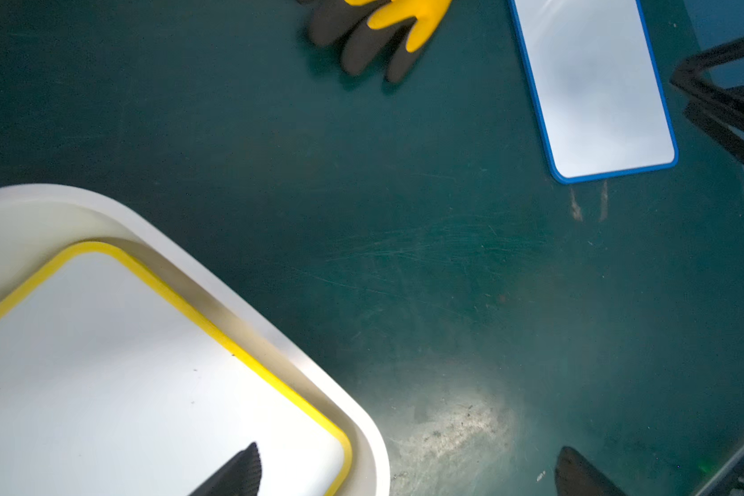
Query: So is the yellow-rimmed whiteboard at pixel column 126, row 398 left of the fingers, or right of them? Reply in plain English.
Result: To center on the yellow-rimmed whiteboard at pixel column 126, row 398, the arm must translate left.
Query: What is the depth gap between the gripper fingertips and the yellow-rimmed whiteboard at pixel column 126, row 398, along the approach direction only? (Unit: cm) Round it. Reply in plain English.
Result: Along the gripper's pointing direction, the yellow-rimmed whiteboard at pixel column 126, row 398 lies ahead of the fingertips by 8 cm.
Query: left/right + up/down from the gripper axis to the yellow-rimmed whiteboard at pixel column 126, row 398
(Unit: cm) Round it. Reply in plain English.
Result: The alignment correction needed for the yellow-rimmed whiteboard at pixel column 126, row 398 in the end effector's frame is 18 cm to the left and 7 cm down.
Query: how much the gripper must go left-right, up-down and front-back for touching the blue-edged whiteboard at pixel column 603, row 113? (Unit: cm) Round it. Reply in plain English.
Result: The three-part move needed to put the fingertips on the blue-edged whiteboard at pixel column 603, row 113 is 23 cm to the right, 9 cm up and 33 cm forward.
